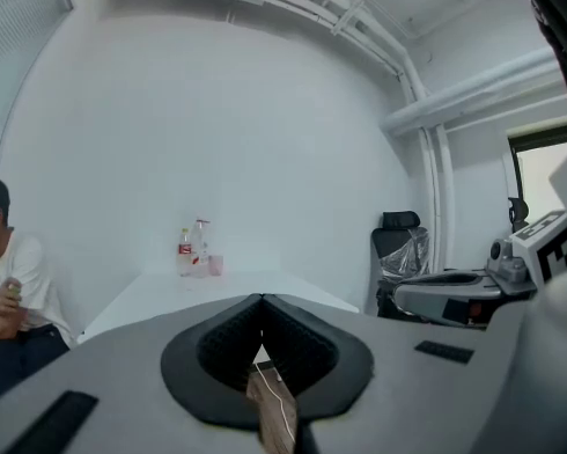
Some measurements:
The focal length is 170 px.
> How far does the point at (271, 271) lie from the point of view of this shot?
approx. 1016 millimeters
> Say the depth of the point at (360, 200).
approx. 1441 millimeters
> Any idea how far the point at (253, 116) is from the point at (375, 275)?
approx. 1621 millimeters
